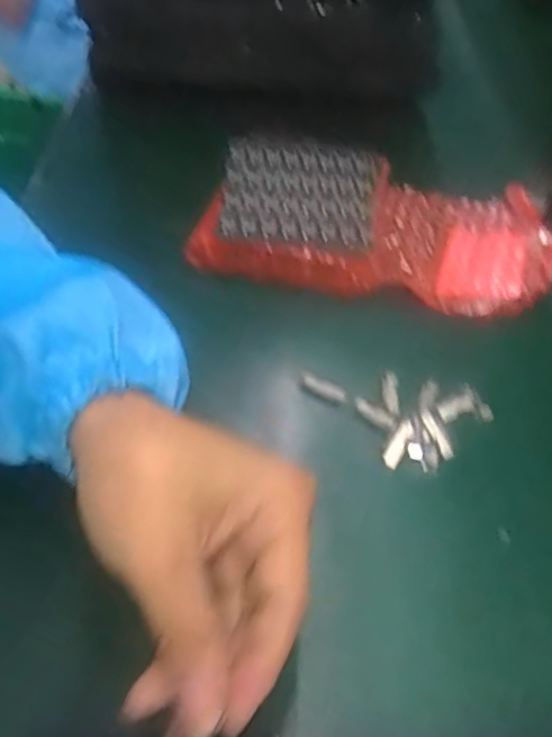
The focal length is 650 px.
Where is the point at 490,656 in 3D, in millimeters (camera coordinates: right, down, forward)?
(87, 115, 253)

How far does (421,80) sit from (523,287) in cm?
19.0

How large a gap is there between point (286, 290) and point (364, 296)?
48 millimetres

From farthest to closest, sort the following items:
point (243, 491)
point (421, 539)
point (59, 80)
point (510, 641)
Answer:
1. point (59, 80)
2. point (421, 539)
3. point (510, 641)
4. point (243, 491)

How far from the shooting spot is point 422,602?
0.27 meters

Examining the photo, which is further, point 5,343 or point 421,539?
point 421,539

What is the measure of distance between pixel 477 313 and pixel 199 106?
0.25 meters

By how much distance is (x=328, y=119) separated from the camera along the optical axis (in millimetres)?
487

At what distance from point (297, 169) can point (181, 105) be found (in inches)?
4.10

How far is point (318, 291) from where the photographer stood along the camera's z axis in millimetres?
399

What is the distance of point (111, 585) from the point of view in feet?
1.07

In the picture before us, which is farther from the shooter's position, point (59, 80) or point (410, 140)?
point (59, 80)

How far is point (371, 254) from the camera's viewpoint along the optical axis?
15.46 inches

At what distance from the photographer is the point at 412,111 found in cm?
48.9

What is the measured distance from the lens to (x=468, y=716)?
0.23 meters

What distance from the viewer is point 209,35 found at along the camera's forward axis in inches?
17.86

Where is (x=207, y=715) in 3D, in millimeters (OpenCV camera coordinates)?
(-20, 105, 196)

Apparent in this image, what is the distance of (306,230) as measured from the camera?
1.314ft

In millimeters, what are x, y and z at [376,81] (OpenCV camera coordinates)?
(74, -207, 474)

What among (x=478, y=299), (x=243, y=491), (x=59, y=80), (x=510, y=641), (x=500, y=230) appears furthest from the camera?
(x=59, y=80)

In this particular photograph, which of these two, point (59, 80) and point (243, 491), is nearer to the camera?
point (243, 491)

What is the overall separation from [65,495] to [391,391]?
176 mm

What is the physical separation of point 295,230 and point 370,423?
0.13m
